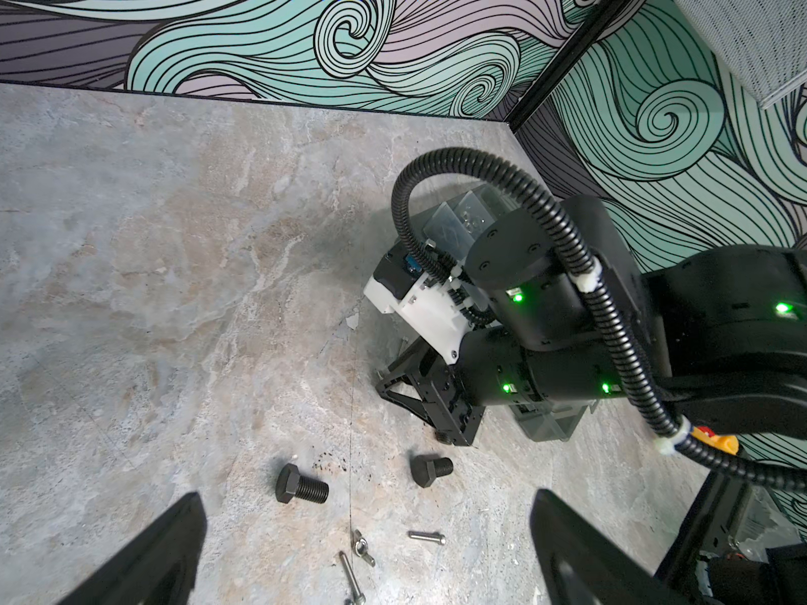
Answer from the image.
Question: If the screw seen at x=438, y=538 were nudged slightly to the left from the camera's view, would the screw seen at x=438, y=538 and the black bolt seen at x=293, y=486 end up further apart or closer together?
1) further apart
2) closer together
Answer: 2

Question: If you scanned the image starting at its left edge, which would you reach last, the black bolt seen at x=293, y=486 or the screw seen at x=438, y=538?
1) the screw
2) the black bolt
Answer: 1

